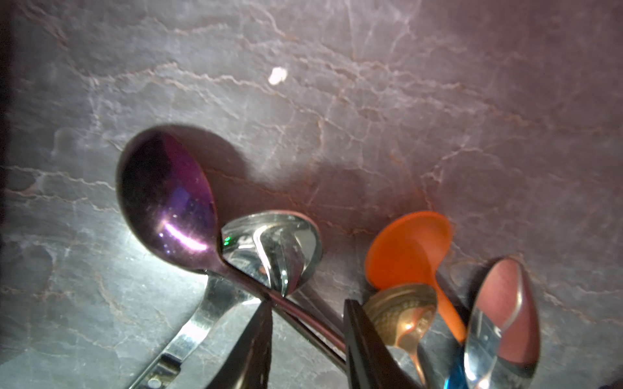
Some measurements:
> Find the offset of the purple ladle at column 165, row 198 from the fingertip point, expressed in the gripper frame. In centimeters, please.
5.5 left, 4.8 up and 1.1 forward
> What left-right and up-down translation of the end effector aligns it with the silver spoon at column 270, row 245, leaving depth alone (centimeters)?
1.7 left and 2.6 up
> Am I, at my fingertips, closer than 3.1 centimeters to the orange spoon at column 408, row 245? (yes/no)
no
> Report the distance the silver spoon at column 270, row 245 lies ahead of the fingertips along the gripper's heading. In centimeters, please.
1.2
